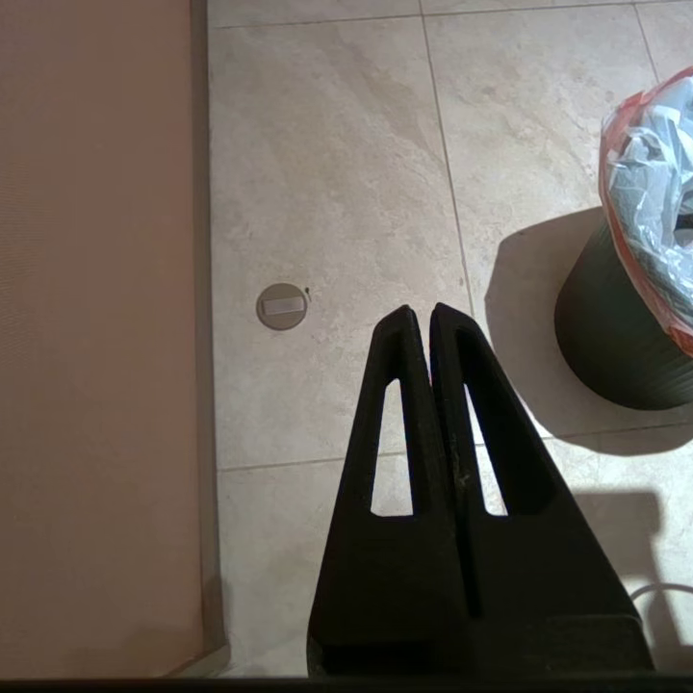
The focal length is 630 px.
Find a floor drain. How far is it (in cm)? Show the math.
Location: (284, 301)
Endpoints: (257, 306), (306, 306)
Span in the image = 306 - 257 = 49 px
Real span ≈ 5.7 cm
Depth = focal length · real span / span in the image = 630 · 5.7 / 49 = 73.3 cm
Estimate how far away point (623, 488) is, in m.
0.663
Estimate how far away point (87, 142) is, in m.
0.444
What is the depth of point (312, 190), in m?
0.793
